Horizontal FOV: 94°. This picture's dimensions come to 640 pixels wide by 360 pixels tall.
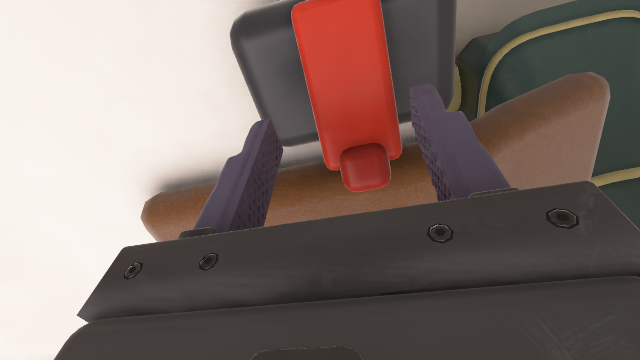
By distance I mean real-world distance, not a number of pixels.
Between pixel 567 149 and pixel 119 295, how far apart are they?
34.3cm

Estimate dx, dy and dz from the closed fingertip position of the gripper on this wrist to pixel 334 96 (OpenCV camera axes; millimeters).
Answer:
(-3, -15, 9)

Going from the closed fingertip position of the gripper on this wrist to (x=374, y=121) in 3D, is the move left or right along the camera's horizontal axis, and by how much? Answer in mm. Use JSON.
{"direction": "right", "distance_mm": 19}

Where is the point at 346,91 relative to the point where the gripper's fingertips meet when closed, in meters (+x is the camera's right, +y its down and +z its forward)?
(0.003, -0.017, 0.008)

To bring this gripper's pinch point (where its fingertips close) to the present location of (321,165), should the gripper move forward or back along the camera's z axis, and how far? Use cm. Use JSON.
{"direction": "forward", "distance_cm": 10.6}

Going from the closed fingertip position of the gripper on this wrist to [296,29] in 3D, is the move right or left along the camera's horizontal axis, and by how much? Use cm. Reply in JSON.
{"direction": "left", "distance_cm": 2.2}

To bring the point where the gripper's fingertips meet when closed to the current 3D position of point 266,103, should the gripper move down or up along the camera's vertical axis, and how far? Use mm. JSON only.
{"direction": "up", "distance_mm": 19}

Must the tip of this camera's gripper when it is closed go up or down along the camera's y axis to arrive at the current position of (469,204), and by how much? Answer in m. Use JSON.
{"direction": "down", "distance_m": 0.034}

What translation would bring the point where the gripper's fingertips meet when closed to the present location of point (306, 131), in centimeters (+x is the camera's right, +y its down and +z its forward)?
(-1.9, -0.3, 5.1)

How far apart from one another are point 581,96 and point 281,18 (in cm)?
25.9

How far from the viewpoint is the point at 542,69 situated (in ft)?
2.132

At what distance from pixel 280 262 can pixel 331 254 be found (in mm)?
11

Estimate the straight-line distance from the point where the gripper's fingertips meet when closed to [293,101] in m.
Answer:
0.051

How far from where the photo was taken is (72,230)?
1.142 feet

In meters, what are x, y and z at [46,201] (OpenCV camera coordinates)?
(-0.291, 0.023, 0.320)

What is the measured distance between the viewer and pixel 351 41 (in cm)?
14.9

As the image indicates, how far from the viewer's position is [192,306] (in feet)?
0.200

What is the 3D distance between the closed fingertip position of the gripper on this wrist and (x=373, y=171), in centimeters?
3.4

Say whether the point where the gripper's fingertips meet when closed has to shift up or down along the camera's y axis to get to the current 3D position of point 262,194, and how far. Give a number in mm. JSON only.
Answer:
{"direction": "down", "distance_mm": 35}

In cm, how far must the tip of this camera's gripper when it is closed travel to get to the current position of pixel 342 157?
2.4
